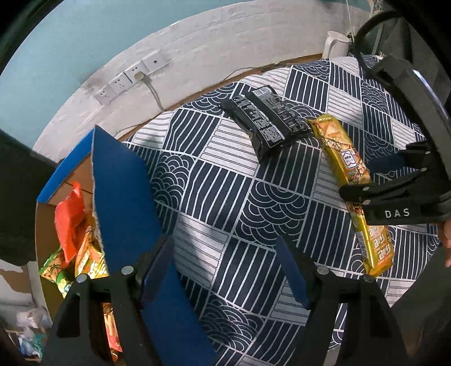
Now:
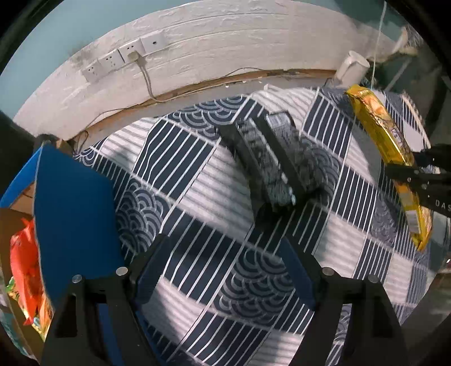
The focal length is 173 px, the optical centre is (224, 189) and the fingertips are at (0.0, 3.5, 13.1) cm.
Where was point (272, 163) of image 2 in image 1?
[261, 117]
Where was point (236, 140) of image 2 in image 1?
[233, 108]
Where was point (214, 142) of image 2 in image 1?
[219, 115]
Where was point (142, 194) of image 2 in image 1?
[171, 159]
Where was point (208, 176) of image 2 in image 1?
[219, 137]
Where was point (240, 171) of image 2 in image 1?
[242, 130]
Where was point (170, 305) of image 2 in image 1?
[198, 241]
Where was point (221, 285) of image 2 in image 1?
[240, 213]
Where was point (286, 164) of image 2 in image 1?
[273, 116]
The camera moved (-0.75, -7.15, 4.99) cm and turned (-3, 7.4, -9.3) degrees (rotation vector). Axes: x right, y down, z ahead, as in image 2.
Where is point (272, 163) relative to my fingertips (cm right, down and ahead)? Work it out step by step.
Same point in image 1: (261, 117)
Lens distortion: too large to triangulate
Estimated depth ~ 15.2 cm
Right of the camera ~ 4.4 cm
Down from the camera ~ -2.4 cm
Offset = (right, down, depth) - fingertips = (4.4, -2.4, 15.2) - (0.0, 3.5, 13.1) = (4.4, -5.9, 2.1) cm
Would closing now pinch that exact spot? no
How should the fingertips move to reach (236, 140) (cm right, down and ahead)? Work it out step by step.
Same point in image 1: (233, 108)
Lens distortion: too large to triangulate
Estimated depth ~ 15.7 cm
Right of the camera ~ 1.2 cm
Down from the camera ~ -4.6 cm
Offset = (right, down, depth) - fingertips = (1.2, -4.6, 15.7) - (0.0, 3.5, 13.1) = (1.2, -8.1, 2.6) cm
Would closing now pinch that exact spot? no
